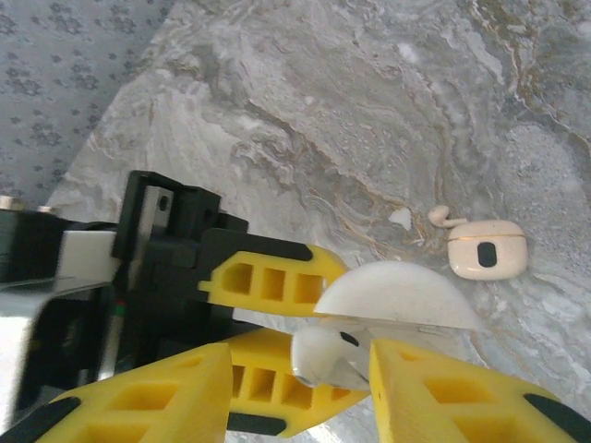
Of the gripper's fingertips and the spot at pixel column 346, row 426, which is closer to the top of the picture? the gripper's fingertips
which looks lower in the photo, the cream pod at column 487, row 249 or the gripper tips the gripper tips
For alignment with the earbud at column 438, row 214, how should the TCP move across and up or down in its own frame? right by 4.6 in; down by 2.0 in
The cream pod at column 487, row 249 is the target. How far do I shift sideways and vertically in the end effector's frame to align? right by 5.5 in; down by 2.3 in
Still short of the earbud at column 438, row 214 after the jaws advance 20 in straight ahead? no
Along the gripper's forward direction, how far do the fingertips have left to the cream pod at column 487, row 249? 6.3 in
